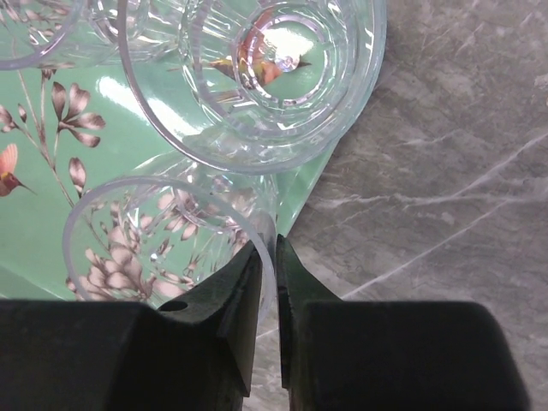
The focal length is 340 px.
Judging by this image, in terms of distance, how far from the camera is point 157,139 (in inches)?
8.40

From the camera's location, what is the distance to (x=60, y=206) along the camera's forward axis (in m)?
0.247

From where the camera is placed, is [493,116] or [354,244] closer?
[493,116]

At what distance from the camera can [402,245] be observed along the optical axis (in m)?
0.210

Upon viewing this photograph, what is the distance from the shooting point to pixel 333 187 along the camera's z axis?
20.6cm

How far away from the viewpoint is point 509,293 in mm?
206

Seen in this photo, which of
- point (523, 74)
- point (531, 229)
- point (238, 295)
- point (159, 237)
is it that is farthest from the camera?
point (159, 237)

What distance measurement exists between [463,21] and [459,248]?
0.409 ft

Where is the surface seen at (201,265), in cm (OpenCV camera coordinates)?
(-5.4, 4.3, 23.1)

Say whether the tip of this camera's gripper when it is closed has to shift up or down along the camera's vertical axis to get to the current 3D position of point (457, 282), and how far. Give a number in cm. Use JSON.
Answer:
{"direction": "down", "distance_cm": 3.1}

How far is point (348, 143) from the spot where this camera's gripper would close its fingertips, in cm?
8.4

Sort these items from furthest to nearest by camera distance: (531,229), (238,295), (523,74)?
(531,229), (523,74), (238,295)

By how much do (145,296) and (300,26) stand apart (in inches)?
8.49

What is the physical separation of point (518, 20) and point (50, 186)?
0.302 m

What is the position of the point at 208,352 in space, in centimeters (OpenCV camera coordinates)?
(-1.4, 3.0, 6.7)

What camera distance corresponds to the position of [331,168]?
0.203 meters

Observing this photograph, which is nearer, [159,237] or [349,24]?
[349,24]

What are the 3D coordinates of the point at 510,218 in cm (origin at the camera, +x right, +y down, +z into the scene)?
(13.2, 0.9, 19.1)

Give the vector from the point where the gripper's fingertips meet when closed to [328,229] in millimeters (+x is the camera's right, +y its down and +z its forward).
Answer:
(36, -2, 67)

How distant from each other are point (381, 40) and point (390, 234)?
0.110m

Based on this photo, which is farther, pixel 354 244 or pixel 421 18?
pixel 354 244

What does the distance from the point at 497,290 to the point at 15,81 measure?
337 mm

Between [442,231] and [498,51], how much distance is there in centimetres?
10.0

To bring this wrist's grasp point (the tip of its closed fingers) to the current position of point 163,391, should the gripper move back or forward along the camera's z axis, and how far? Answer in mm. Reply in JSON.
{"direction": "back", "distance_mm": 102}

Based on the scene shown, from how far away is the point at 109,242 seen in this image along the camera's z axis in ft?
0.801

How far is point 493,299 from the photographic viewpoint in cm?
20.9

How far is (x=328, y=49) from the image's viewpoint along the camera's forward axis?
17.7 cm
